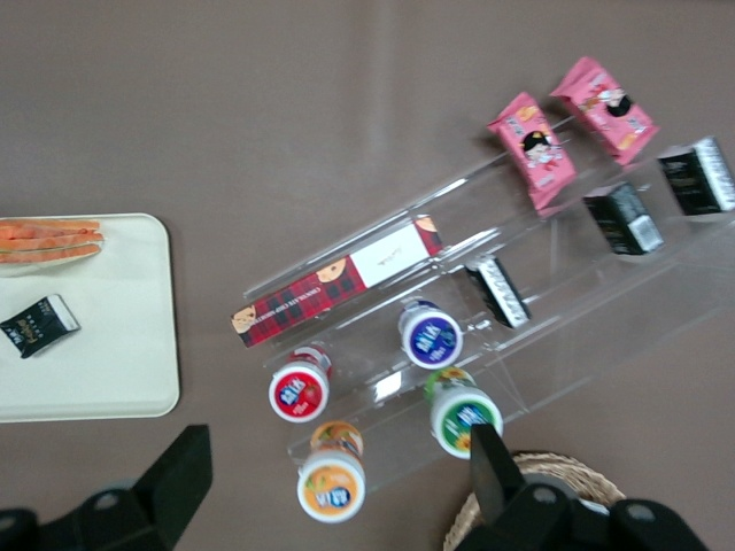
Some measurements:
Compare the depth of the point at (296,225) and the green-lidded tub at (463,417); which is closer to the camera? green-lidded tub at (463,417)
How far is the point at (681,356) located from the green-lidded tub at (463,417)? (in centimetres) 41.7
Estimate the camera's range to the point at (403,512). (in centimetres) 60.3
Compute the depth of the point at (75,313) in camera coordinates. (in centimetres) 57.3
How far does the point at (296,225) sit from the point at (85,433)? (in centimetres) 39.8
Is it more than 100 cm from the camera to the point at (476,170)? no
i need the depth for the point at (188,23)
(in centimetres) 55.1
